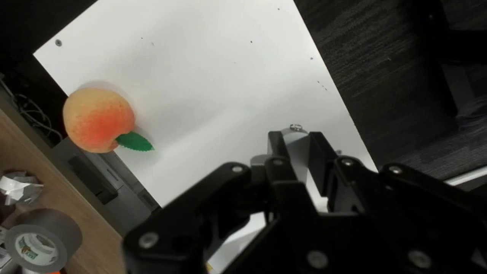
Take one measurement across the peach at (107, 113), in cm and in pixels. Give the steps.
Physical size ≈ 7.3 cm
Opposite edges: (106, 89), (109, 152)
Size in the image = sqrt((109 - 106)^2 + (152 - 89)^2) = 63 px
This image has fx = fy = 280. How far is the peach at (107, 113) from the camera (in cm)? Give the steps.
Depth = focal length * physical size / size in the image = 280 * 7.3 / 63 = 32.4 cm
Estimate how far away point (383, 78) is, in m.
1.116
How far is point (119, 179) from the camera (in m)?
1.080
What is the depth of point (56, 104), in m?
1.183
